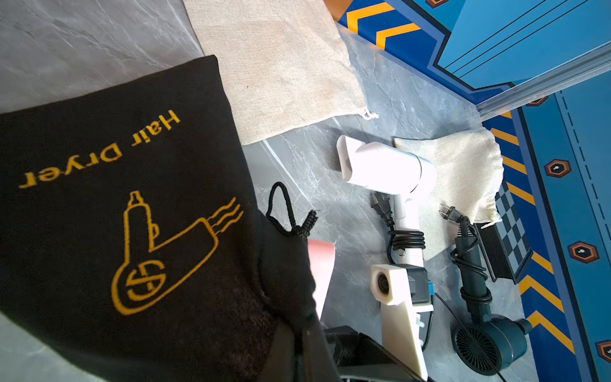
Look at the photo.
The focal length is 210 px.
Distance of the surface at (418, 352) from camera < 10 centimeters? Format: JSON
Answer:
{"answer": false}
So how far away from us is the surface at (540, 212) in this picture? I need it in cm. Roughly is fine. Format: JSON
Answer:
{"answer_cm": 58}
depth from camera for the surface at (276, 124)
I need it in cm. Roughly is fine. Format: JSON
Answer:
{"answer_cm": 28}
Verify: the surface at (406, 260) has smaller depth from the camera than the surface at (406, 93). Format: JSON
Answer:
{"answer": true}
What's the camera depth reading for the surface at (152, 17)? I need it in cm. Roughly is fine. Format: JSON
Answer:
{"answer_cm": 24}
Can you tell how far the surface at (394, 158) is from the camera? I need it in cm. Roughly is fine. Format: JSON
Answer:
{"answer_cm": 29}
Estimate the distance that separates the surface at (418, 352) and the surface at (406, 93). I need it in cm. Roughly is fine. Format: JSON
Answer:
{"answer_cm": 45}
